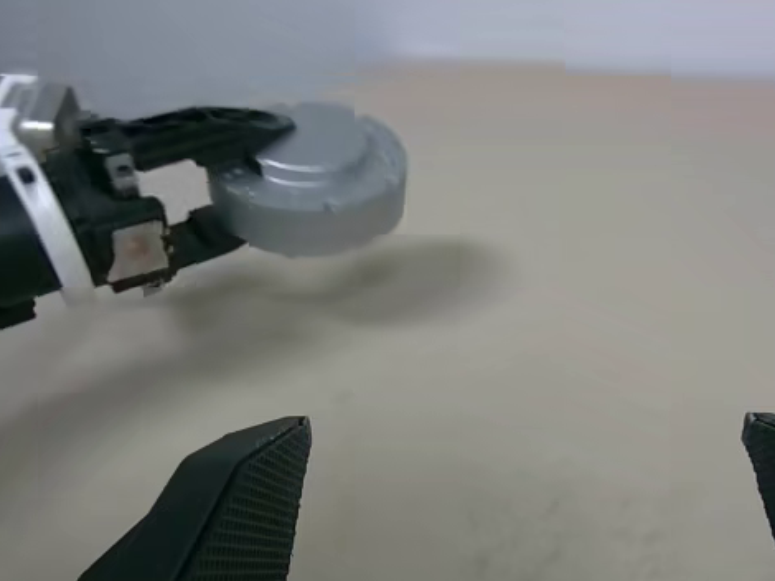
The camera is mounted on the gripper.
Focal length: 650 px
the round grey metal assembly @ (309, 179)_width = 8.2 centimeters
